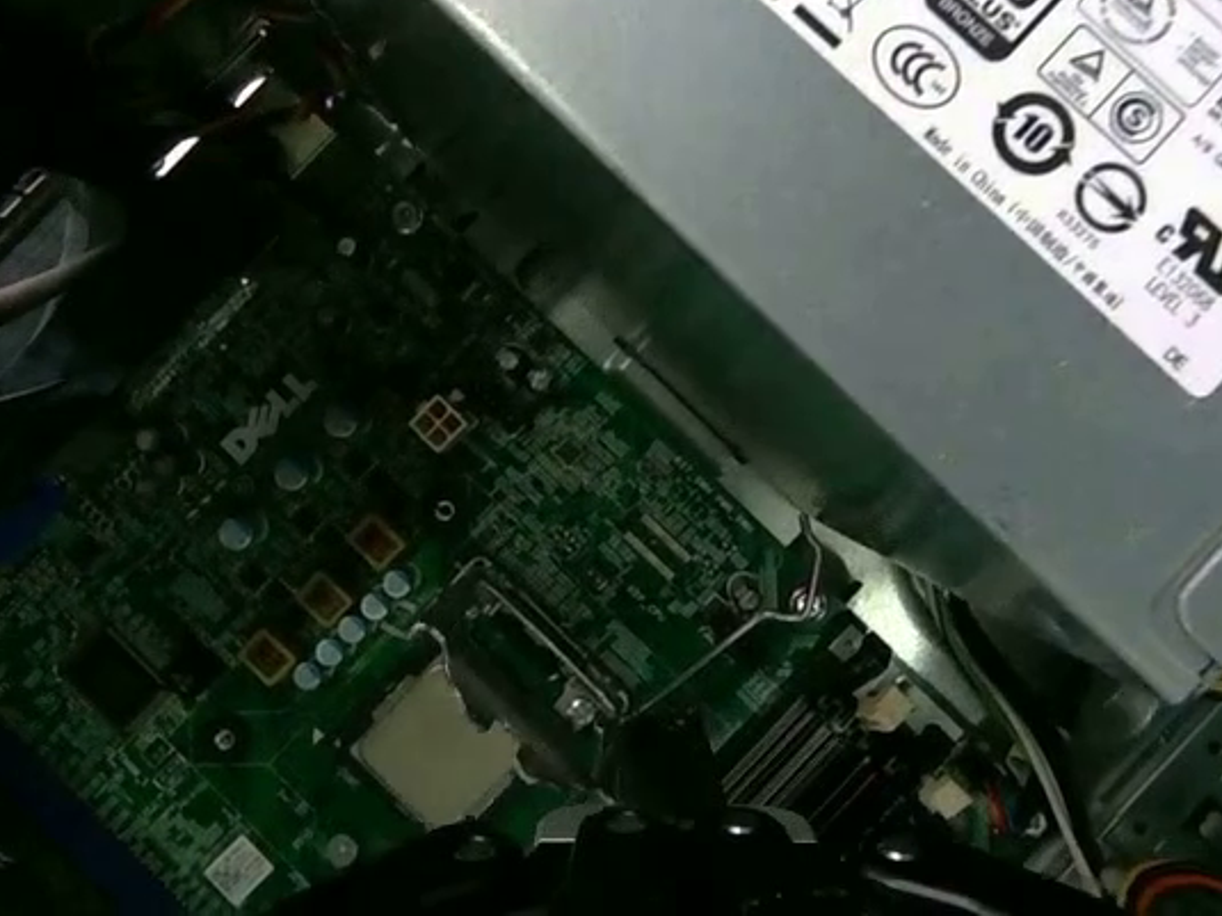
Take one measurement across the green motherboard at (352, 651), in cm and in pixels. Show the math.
Physical size ≈ 15.7 cm
Edges: (155, 873), (602, 372)
Size in pixels = √((602 − 155)² + (873 − 372)²) = 671 px
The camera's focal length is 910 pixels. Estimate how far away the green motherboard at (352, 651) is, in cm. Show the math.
Distance = focal length × physical size / size in pixels = 910 × 15.7 / 671 = 21.3 cm
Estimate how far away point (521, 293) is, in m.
0.215
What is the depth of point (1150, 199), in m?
0.073
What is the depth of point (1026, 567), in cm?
7.3
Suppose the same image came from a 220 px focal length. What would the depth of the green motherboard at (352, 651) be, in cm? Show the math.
Distance = focal length × physical size / size in pixels = 220 × 15.7 / 671 = 5.1 cm
